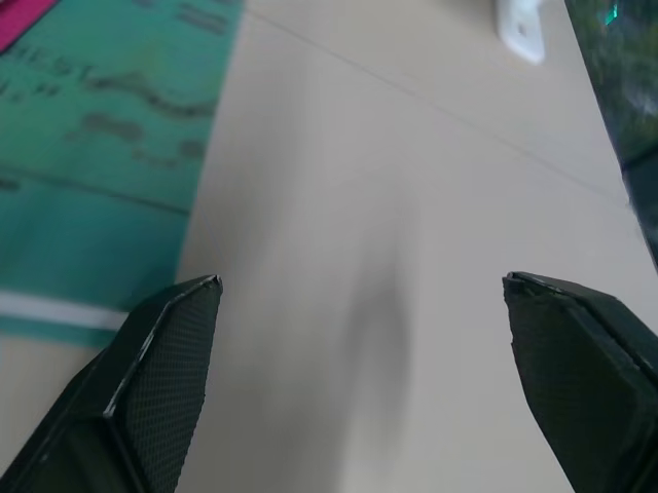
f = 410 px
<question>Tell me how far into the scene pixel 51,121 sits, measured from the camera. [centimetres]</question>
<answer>12.2 cm.</answer>
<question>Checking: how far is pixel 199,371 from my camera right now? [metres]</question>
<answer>Around 0.084 m.</answer>
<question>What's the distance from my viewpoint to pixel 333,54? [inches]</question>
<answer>The depth is 8.4 in.</answer>
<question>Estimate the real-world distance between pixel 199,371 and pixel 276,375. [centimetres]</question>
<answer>Straight line: 3.9 cm.</answer>
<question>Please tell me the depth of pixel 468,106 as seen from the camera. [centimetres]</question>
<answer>The camera is 25.3 cm from pixel 468,106.</answer>
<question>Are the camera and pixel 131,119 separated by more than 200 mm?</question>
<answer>no</answer>
